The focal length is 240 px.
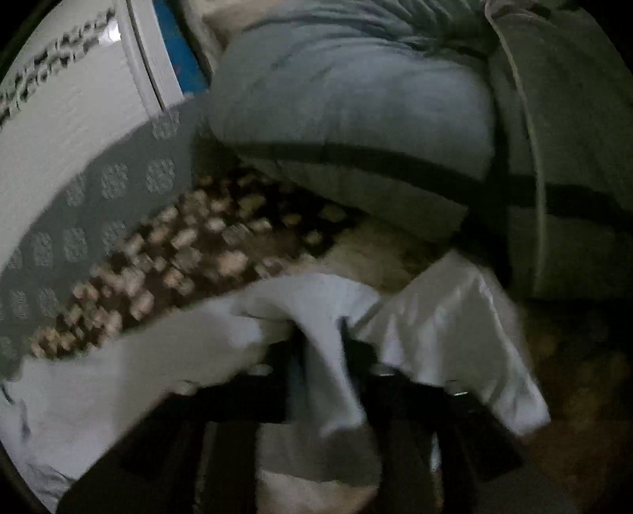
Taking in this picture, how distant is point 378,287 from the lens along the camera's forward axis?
21.8 cm

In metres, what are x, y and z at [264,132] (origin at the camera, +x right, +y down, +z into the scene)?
(-0.063, -0.156, 0.261)

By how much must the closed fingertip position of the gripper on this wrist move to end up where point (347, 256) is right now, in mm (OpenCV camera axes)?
(32, -42, 126)

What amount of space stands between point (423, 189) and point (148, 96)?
89.7 centimetres

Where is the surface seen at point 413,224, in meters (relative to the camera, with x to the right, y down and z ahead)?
(0.094, -0.035, 0.221)

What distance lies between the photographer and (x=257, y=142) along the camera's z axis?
0.274 metres

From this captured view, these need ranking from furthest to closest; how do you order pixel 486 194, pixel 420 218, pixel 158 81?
pixel 158 81 → pixel 420 218 → pixel 486 194

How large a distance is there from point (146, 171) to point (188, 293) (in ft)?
1.256

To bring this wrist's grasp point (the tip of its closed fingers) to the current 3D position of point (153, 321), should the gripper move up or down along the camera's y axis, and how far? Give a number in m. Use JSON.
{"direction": "down", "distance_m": 0.039}

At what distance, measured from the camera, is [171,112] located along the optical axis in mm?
443

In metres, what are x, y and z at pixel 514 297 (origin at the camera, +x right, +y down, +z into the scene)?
(0.174, 0.032, 0.159)

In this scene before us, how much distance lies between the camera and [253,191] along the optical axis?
1.385 feet

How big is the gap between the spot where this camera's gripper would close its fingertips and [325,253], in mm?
145

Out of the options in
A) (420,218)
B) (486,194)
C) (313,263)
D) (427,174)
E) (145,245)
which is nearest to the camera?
(486,194)

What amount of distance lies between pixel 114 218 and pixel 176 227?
20.8cm

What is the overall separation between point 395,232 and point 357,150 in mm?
107

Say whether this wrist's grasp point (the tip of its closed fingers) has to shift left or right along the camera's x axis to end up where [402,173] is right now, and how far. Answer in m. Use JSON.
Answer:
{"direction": "right", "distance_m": 0.071}

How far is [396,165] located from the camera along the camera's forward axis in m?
0.184

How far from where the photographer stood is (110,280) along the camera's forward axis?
0.338 metres

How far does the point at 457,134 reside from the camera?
142mm

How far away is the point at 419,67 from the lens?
0.535ft

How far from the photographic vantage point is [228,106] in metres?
0.291

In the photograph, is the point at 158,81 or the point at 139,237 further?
the point at 158,81

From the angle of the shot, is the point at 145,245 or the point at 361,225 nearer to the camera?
the point at 361,225

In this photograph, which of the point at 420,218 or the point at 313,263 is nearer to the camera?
the point at 420,218

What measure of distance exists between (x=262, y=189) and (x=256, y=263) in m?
0.196

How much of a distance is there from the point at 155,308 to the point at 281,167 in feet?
0.804
